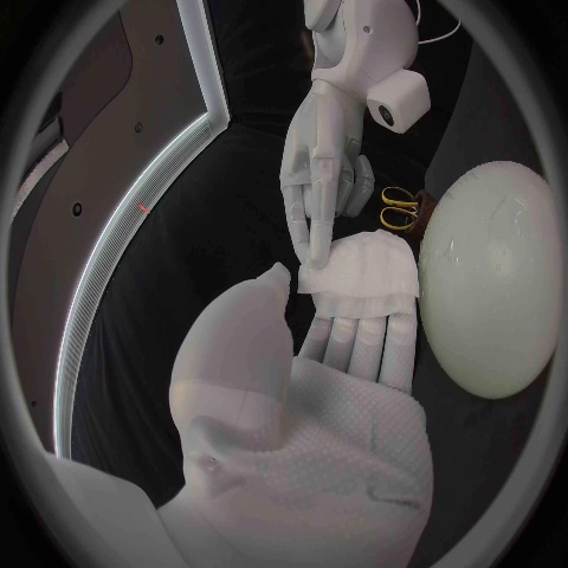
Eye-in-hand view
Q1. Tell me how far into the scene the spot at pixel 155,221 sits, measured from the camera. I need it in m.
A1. 0.878

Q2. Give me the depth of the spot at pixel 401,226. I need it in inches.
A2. 11.6

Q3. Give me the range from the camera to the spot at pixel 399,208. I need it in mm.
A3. 285

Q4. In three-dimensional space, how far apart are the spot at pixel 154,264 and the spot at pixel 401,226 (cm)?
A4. 114.9

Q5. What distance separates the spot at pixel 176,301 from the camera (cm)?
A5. 69.1

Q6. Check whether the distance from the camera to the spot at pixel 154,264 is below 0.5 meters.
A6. nope

